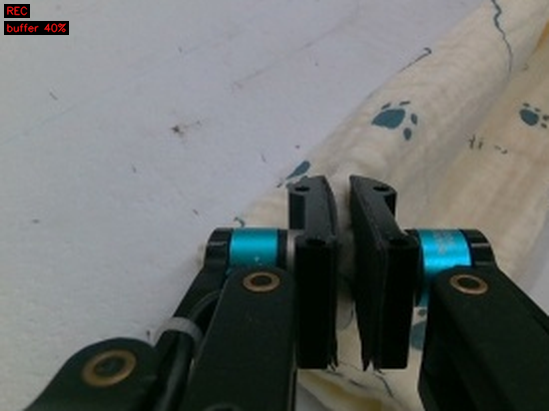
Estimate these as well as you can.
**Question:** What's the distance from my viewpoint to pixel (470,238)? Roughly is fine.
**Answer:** 3 inches

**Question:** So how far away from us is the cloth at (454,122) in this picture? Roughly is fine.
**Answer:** 6 inches

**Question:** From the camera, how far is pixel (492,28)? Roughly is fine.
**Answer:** 7 inches

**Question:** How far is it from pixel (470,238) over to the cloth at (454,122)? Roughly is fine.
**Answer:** 4 inches

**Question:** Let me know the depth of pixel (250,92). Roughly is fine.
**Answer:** 8 inches

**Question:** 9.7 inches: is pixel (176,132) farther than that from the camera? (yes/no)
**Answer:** no

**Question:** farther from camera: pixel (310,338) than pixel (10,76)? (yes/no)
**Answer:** no

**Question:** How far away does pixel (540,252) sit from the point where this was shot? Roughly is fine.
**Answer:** 7 inches

